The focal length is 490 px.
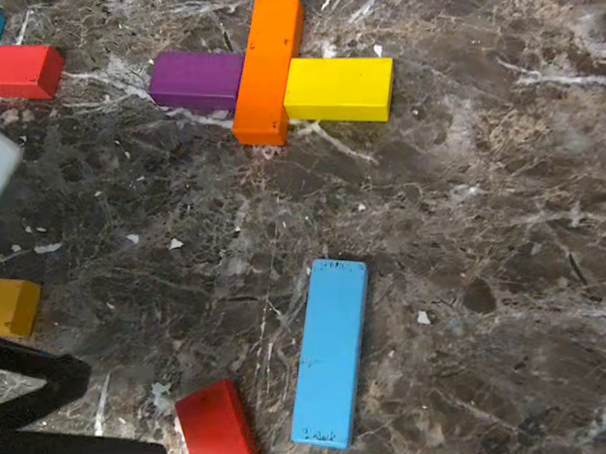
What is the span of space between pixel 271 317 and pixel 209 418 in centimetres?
5.8

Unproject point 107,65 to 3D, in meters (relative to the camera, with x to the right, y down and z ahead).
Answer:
(-0.131, -0.099, 0.354)

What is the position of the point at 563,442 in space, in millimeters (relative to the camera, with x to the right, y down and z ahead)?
(121, 93, 208)

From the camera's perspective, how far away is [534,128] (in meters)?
0.267

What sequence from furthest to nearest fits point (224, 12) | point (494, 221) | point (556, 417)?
point (224, 12) → point (494, 221) → point (556, 417)

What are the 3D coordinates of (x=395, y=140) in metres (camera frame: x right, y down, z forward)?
(0.054, -0.045, 0.284)

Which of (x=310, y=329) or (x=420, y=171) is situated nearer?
(x=310, y=329)

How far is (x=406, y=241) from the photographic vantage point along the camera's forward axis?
261 mm

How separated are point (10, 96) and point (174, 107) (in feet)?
0.413

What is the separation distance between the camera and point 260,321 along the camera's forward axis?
0.264 metres

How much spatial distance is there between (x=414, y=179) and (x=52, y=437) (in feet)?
0.677

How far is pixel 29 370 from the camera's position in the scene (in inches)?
7.86

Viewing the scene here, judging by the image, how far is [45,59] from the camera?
0.348 m

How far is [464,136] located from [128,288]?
0.210 meters

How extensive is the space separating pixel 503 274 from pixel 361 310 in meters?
0.076

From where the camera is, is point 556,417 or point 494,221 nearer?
point 556,417

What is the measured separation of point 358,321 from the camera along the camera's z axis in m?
0.237

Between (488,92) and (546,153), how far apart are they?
0.047 meters

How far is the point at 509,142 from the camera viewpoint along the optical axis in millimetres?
267

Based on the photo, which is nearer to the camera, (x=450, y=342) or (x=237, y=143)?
(x=450, y=342)

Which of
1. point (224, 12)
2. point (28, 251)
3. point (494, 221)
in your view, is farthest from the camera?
point (224, 12)

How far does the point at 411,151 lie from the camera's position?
10.98 inches

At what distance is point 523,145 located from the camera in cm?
26.5
